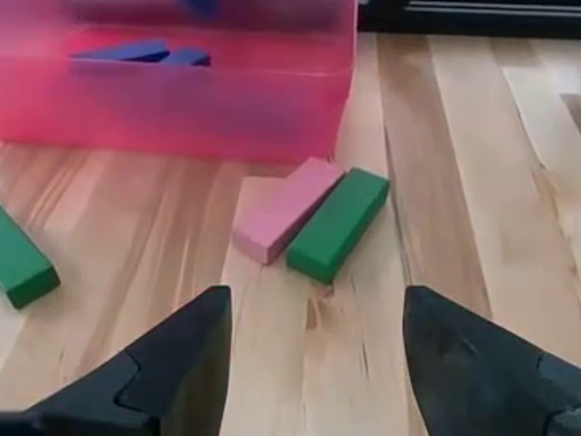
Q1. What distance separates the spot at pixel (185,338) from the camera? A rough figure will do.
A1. It's 3 inches away.

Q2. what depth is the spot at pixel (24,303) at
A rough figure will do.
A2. It's roughly 10 inches from the lens.

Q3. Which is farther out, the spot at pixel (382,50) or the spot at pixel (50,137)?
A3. Probably the spot at pixel (382,50).

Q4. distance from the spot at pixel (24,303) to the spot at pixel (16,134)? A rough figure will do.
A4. They're about 6 inches apart.

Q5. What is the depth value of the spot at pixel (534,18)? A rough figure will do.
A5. Roughly 18 inches from the viewpoint.

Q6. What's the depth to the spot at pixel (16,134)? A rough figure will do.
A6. The depth is 13 inches.

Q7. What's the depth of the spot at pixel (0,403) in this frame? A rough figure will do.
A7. About 8 inches from the camera.

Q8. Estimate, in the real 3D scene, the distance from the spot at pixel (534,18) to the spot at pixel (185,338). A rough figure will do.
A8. Around 19 inches, point to point.

